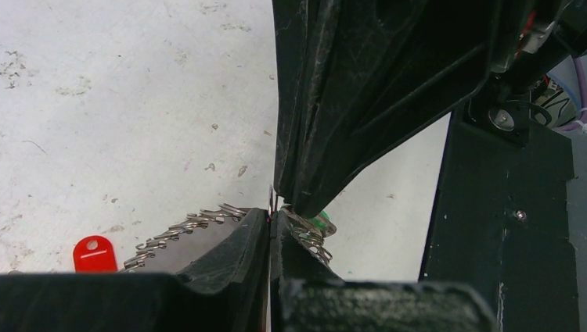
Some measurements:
Q1. Is the spot at pixel column 85, row 82 nearer the camera than the spot at pixel column 508, row 188, or is it the reverse?
A1. The spot at pixel column 85, row 82

Q2. I'm wondering how far the spot at pixel column 142, row 124 is from the spot at pixel column 141, row 268. Give it in mm.
A2. 112 mm

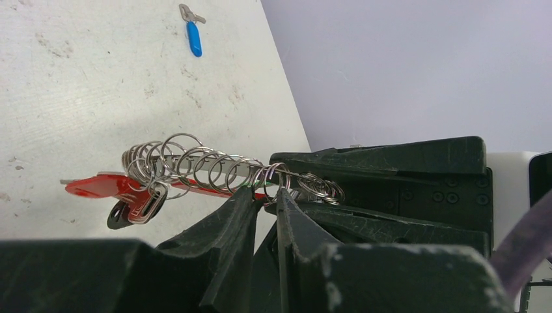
Q3. Is the spot at pixel column 441, row 209 nearer the camera than the spot at pixel column 42, row 264, or is it the reverse?
A3. The spot at pixel column 42, row 264

Q4. I'm wondering how far the spot at pixel column 42, row 264 is from the spot at pixel column 247, row 269. Give it in mm.
A4. 90 mm

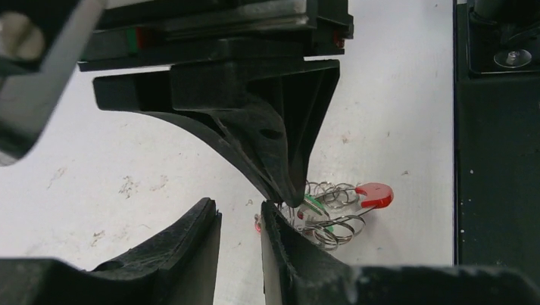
Q5. Is the spot at pixel column 220, row 94 nearer the camera than the spot at pixel column 459, row 138, or is it the reverse?
A5. The spot at pixel column 220, row 94

Q6. I'm wondering how far the spot at pixel column 273, row 133 is from the spot at pixel column 51, row 124. Give it in mm.
A6. 587 mm

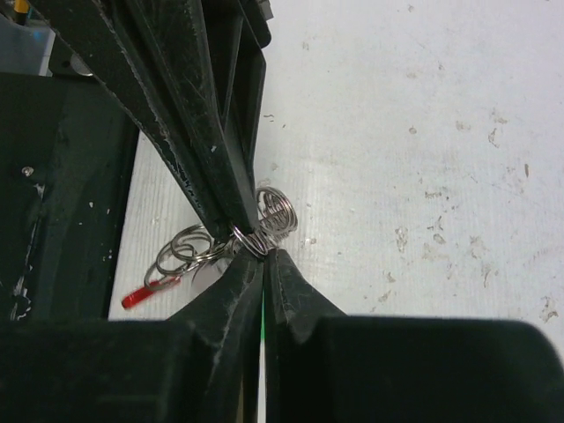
Q7. Is the spot at pixel column 166, row 152 nearer the camera than the spot at pixel column 398, row 36, or is it the reverse?
A7. The spot at pixel column 166, row 152

Q8. I'm wondering how far the spot at pixel column 44, row 85 is from the spot at pixel column 329, row 66. Give it in mm.
A8. 252 mm

